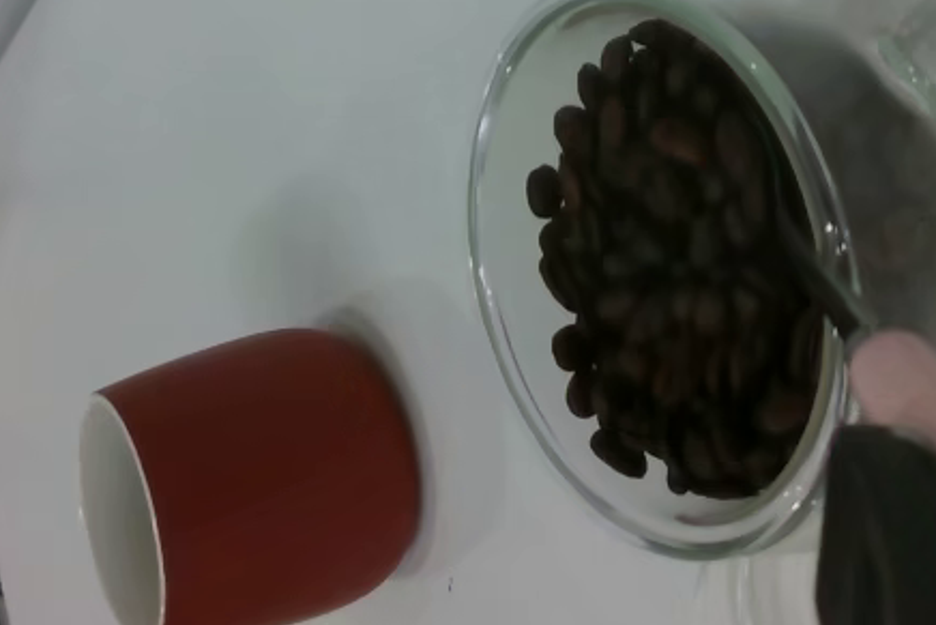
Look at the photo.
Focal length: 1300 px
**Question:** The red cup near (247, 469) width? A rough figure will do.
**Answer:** Roughly 11 cm

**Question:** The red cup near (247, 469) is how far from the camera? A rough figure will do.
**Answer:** Roughly 38 cm

